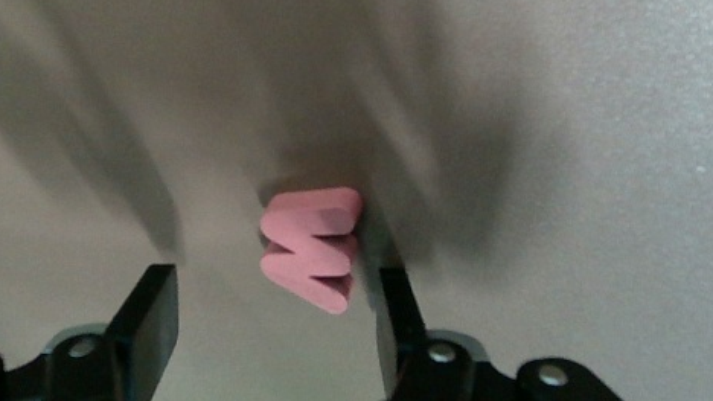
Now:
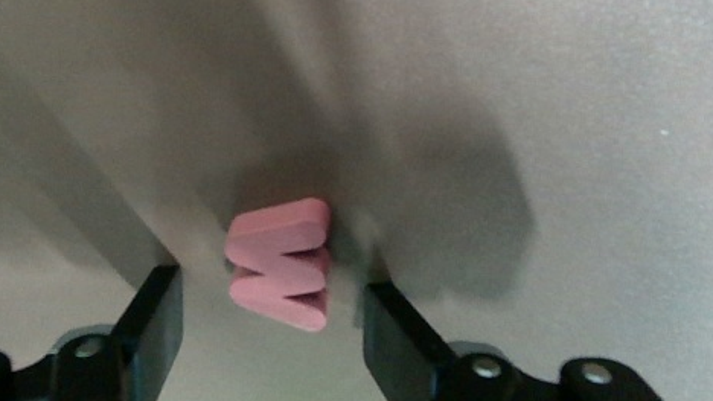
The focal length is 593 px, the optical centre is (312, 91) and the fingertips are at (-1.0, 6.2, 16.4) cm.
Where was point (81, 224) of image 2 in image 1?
[128, 193]
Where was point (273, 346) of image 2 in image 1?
[296, 325]
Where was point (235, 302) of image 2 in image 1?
[265, 276]
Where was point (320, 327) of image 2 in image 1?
[341, 310]
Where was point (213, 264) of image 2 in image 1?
[249, 238]
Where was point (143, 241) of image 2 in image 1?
[184, 213]
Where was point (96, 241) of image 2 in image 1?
[140, 211]
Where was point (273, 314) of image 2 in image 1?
[298, 292]
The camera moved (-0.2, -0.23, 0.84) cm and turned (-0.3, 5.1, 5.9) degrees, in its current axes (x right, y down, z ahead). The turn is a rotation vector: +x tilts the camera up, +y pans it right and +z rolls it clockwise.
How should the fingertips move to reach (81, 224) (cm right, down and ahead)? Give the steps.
In image 1: (128, 193)
Lens distortion: small
Corrected for the turn = (128, 193) rotated by (0.3, -5.1, -5.9) degrees = (80, 215)
Parallax in y = 215 - 224 = -9 px, too small to triangulate
Depth ≈ 14.8 cm
Right of the camera = (x - centre x) · depth / focal length = (81 - 312) · 14.8 / 593 = -5.8 cm
Down from the camera = (y - centre y) · depth / focal length = (224 - 91) · 14.8 / 593 = 3.3 cm
Offset = (right, down, depth) - fingertips = (-5.8, 3.3, 14.8) - (-1.0, 6.2, 16.4) = (-4.8, -2.9, -1.6) cm
Between the fingers? no
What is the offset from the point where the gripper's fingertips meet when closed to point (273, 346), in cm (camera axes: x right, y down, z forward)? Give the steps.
In image 1: (296, 325)
Lens distortion: small
Corrected for the turn = (296, 325) rotated by (0.3, -5.1, -5.9) degrees = (267, 326)
Parallax in y = 326 - 346 = -20 px
Pixels from centre = 326 - 91 = 235 px
Depth = (focal length · move down - pixels from centre · move ahead) / parallax = (593 · (-0.23) - 235 · 0.84) / (-20) = (-136.39 - 197.4) / (-20) = -333.79 / (-20) = 16.7 cm
Right of the camera = (x - centre x) · depth / focal length = (273 - 312) · 16.7 / 593 = -1.1 cm
Down from the camera = (y - centre y) · depth / focal length = (346 - 91) · 16.7 / 593 = 7.2 cm
Offset = (right, down, depth) - fingertips = (-1.1, 7.2, 16.7) - (-1.0, 6.2, 16.4) = (-0.1, 1.0, 0.3) cm
Between the fingers? yes
